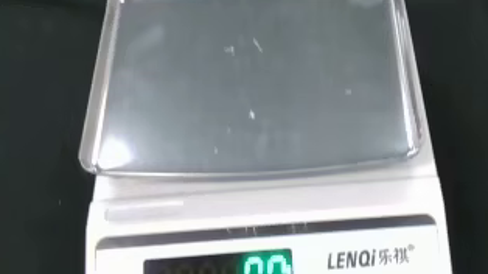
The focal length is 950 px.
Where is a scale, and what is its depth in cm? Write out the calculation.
Pixel: (263, 182)
Edge pixels: (95, 185), (434, 159)
Span in pixels = √((434 − 95)² + (185 − 159)²) = 340 px
True span ≈ 18.3 cm
Depth = focal length × true span / span in pixels = 950 × 18.3 / 340 = 51.1 cm
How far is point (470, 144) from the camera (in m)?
0.59
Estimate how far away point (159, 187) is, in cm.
50.7
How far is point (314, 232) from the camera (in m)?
0.49
